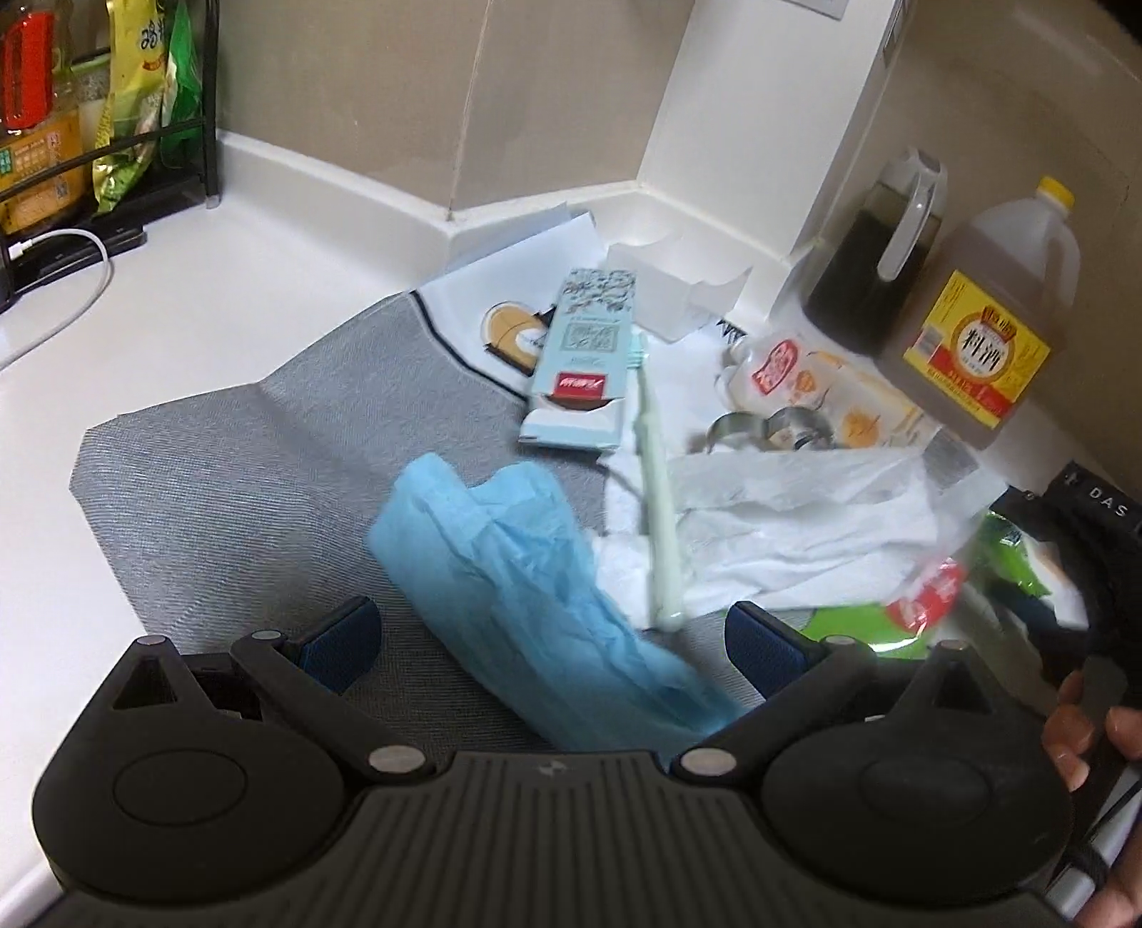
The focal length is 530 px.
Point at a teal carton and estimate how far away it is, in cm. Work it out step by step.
Pixel: (580, 375)
Endpoints: (542, 353), (627, 362)
Span in pixels = sqrt((627 - 542)^2 + (362 - 353)^2) = 85 px
Actual span: about 3.8 cm
Depth = focal length * actual span / span in pixels = 530 * 3.8 / 85 = 23.7 cm
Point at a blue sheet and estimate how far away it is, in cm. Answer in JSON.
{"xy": [493, 562], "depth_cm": 14.9}
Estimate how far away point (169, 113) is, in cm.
26.6
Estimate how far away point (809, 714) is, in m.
0.069
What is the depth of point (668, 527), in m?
0.199
